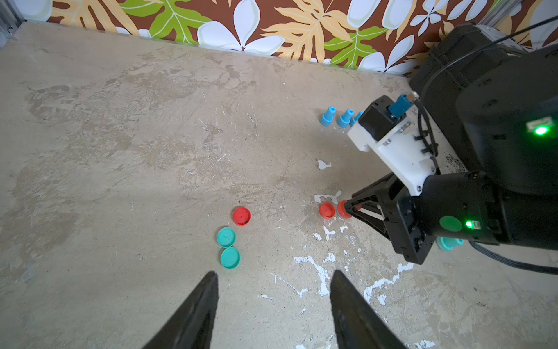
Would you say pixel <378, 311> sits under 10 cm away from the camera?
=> no
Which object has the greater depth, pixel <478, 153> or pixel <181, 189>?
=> pixel <181, 189>
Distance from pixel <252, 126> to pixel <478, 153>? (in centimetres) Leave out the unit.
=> 33.1
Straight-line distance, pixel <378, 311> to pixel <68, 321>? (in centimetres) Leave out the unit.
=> 37.8
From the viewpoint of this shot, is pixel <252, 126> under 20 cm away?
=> no
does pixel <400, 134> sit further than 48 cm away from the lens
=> no
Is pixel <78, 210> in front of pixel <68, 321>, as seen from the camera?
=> no
